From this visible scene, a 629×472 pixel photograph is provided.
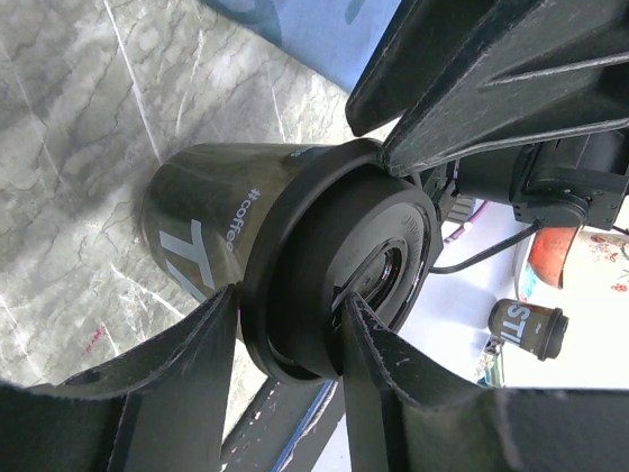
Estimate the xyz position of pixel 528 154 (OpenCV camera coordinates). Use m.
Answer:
(0.180, -0.068, 0.374)

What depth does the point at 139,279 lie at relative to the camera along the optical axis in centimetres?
20.0

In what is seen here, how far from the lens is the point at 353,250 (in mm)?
129

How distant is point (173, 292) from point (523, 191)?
0.305 metres

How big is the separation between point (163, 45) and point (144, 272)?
0.099 metres

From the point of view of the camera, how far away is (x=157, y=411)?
68mm

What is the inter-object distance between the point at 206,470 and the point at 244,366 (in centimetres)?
17.8

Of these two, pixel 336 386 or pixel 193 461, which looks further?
pixel 336 386

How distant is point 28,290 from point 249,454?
203mm

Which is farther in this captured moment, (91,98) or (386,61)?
(91,98)

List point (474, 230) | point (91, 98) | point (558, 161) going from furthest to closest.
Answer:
point (474, 230) → point (558, 161) → point (91, 98)

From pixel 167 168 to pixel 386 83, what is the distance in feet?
0.320

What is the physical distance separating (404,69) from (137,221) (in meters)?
0.127

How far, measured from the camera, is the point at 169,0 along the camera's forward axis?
178 millimetres

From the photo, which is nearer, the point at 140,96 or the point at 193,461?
the point at 193,461

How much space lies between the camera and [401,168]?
13.5 centimetres

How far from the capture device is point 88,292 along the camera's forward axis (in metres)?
0.182

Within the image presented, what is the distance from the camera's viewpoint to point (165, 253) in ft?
0.593

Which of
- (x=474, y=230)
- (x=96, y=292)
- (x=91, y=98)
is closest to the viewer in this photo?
(x=91, y=98)

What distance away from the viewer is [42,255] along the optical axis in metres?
0.164

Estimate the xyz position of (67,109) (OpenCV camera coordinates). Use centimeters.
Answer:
(-9.0, -4.6, 15.9)

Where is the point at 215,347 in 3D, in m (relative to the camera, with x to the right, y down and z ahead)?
(-0.025, 0.028, 0.108)

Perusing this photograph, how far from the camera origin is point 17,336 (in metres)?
0.164
